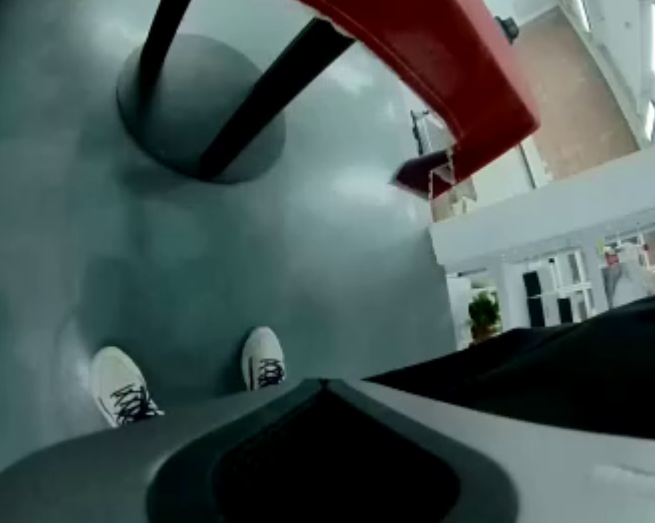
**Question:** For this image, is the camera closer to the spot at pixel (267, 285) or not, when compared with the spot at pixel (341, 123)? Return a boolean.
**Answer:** true

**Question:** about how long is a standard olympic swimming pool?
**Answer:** 50 metres

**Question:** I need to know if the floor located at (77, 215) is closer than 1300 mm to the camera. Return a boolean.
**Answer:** true

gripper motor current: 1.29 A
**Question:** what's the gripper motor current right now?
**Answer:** the gripper motor current is 1.29 A.

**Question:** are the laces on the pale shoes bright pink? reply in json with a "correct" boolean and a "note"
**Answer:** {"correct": false, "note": "the laces are black, not bright pink"}

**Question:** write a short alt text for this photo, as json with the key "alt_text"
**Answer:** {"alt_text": "tilted view down at a shiny grey-green floor with a pair of light shoes, a red object on black legs and a bright room at the side"}

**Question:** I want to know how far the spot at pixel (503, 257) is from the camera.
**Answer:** 1382 mm

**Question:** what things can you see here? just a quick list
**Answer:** shoes, floor, red object, black legs, round base, plant, white walls

